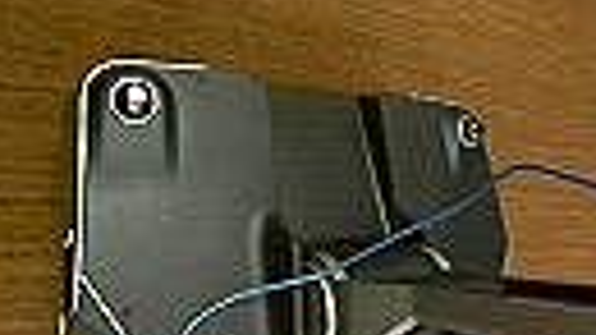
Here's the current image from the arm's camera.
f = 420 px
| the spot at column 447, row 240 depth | 64.4 centimeters |
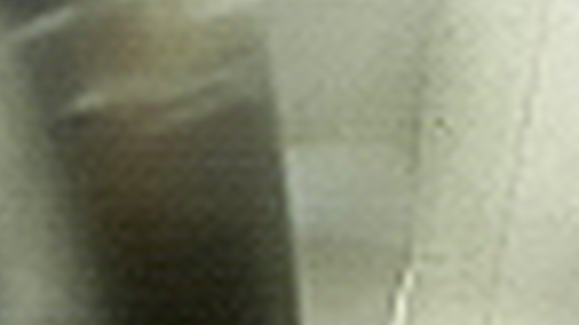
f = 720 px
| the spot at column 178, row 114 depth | 9.6 centimeters |
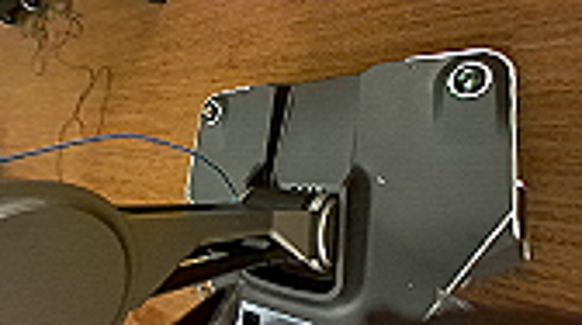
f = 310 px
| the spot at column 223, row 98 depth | 75.1 centimeters |
